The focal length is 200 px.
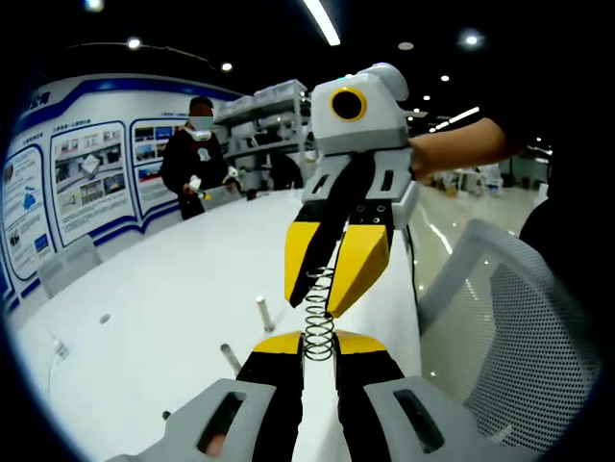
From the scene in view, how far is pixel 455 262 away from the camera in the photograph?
0.237 metres

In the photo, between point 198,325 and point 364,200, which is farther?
point 198,325

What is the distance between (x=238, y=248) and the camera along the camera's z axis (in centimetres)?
58.9

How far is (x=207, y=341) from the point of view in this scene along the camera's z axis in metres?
0.249

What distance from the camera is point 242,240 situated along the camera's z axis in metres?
0.654

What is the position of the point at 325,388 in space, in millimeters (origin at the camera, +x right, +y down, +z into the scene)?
(13, 170, 180)

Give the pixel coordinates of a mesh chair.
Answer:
[510, 328]

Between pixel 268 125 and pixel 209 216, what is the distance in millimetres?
3058

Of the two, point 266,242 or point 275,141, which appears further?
point 275,141

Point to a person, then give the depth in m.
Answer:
(191, 171), 1.197 m

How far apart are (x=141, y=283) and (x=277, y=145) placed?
6.659 feet

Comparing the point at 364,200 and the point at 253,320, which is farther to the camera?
the point at 253,320

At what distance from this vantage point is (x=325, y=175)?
0.153m

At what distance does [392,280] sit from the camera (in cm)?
36.3

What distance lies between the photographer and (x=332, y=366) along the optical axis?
210 mm

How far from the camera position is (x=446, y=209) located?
341.8 cm

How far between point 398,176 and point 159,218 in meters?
2.529

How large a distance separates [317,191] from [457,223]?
3503 millimetres

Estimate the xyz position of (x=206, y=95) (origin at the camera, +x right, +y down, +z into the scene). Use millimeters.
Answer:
(-1603, -2075, 2181)
